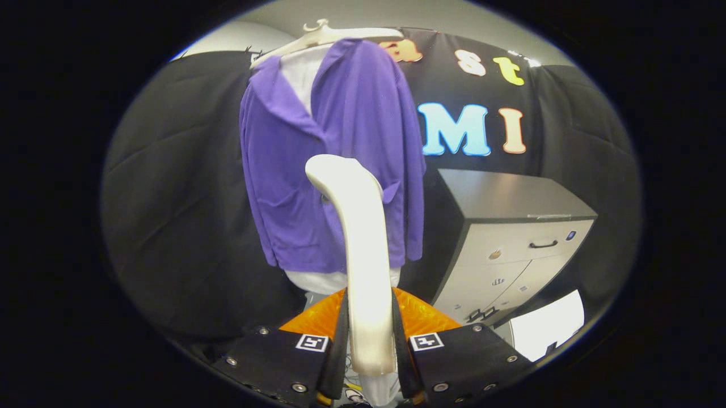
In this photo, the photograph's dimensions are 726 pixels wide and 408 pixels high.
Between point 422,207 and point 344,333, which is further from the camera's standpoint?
point 422,207

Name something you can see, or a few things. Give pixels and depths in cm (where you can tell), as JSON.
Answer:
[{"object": "black cloth wall", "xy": [176, 198]}, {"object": "purple jacket", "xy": [354, 121], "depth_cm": 27.0}, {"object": "white hanger", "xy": [323, 31]}, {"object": "white shirt", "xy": [300, 73]}, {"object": "grey cabinet", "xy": [510, 243], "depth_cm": 32.0}, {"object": "white garment steamer", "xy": [363, 238], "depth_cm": 12.0}]

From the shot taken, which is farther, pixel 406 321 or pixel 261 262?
pixel 261 262

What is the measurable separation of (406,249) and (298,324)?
0.349m

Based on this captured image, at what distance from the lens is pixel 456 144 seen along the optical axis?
760 mm

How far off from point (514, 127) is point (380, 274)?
1.084m

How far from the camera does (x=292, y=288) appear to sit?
1064mm

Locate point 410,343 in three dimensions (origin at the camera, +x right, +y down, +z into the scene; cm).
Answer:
(1.8, 6.6, 6.0)

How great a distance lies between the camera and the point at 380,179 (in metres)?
0.313

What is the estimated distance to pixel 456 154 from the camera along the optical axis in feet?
2.566

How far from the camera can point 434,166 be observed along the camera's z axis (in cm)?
82.3

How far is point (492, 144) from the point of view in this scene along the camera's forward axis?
723mm

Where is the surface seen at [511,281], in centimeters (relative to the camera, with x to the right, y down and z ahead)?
(44.1, 24.9, 40.8)

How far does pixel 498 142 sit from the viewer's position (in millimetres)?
711

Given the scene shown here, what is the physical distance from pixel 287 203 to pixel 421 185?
26.2 centimetres

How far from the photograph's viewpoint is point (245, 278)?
30.35 inches

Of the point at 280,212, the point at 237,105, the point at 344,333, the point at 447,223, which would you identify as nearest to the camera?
the point at 344,333

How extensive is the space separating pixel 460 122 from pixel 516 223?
2.205 ft
